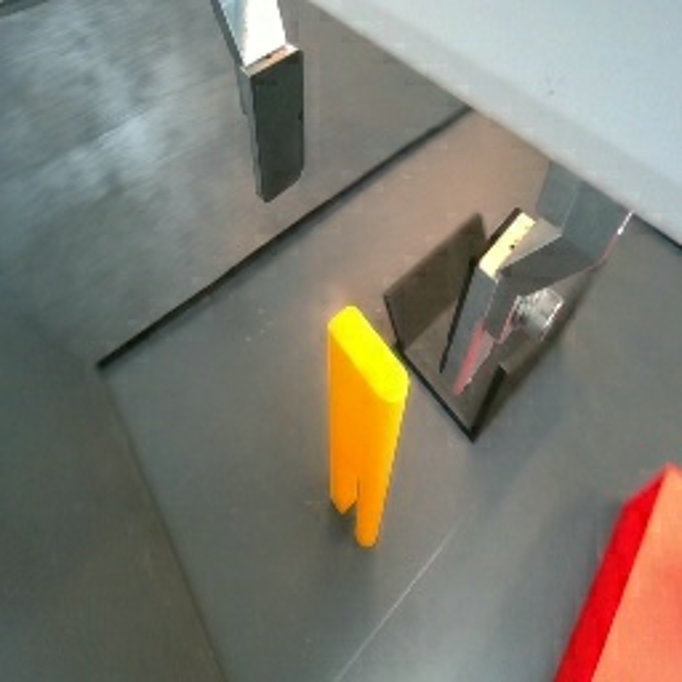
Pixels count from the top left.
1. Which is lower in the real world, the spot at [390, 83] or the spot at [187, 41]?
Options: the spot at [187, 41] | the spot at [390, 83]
the spot at [390, 83]
